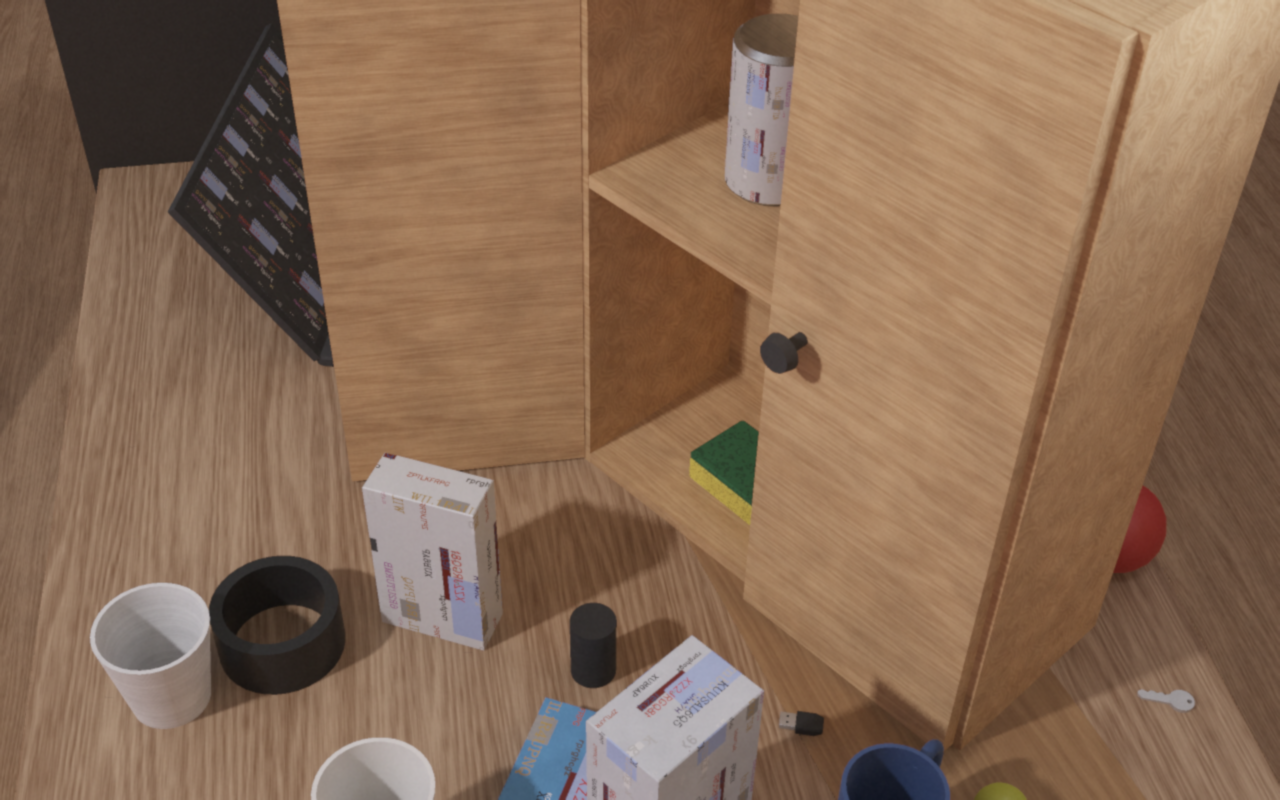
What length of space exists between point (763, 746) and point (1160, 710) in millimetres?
302

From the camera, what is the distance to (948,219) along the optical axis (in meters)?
0.885

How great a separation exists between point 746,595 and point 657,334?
238 mm

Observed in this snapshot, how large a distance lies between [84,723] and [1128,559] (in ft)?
2.638

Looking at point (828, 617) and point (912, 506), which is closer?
point (912, 506)

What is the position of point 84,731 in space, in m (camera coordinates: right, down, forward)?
(-0.406, 0.242, 1.151)

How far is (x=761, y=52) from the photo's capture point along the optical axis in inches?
41.42

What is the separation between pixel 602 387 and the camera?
1313 mm

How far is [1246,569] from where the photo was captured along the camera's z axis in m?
2.522

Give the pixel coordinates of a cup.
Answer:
[154,642]

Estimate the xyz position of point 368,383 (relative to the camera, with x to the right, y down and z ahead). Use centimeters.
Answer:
(-21.8, -1.3, 126.3)

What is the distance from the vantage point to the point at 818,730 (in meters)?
1.153

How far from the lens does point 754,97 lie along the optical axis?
1071 millimetres

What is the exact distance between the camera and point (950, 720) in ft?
3.667

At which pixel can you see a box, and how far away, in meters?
(434, 549), 1.146 meters

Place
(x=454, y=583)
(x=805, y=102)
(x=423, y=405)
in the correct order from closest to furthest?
1. (x=805, y=102)
2. (x=454, y=583)
3. (x=423, y=405)

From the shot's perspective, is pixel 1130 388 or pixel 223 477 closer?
pixel 1130 388

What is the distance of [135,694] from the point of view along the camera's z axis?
3.655 ft

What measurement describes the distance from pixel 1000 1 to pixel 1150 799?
618 millimetres
